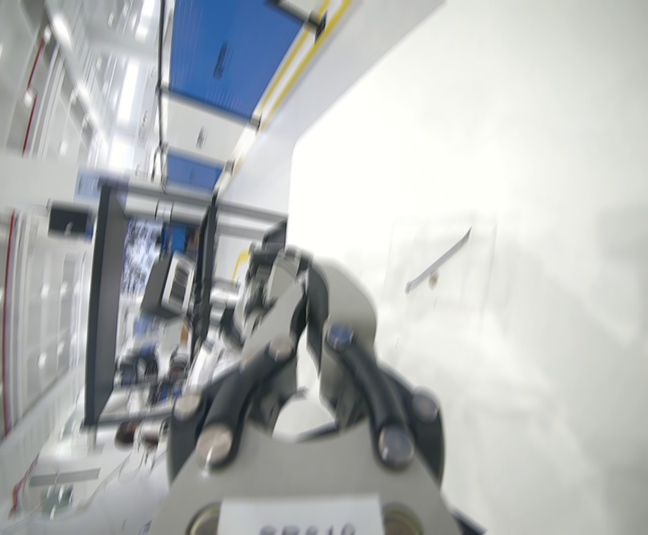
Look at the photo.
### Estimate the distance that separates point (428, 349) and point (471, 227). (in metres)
0.148m

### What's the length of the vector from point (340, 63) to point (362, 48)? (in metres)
0.252m

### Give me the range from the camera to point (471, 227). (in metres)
0.251m

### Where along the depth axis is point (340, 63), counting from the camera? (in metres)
1.601m

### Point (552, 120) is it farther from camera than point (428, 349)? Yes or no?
no

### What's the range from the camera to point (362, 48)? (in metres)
1.394m

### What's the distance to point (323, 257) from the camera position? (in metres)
0.497m

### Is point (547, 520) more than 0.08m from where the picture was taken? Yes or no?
yes

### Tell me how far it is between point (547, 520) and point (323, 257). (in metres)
0.434m

